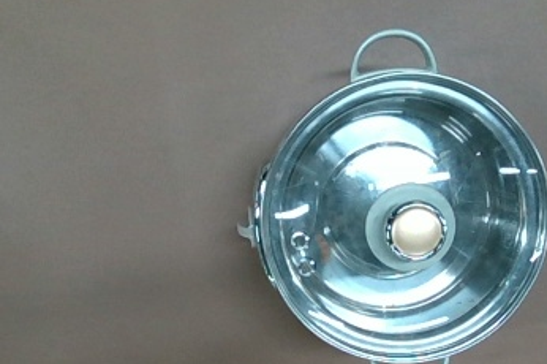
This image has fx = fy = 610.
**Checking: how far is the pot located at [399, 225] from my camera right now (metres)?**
0.453 metres.

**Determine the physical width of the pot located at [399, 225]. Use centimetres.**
23.7 centimetres.

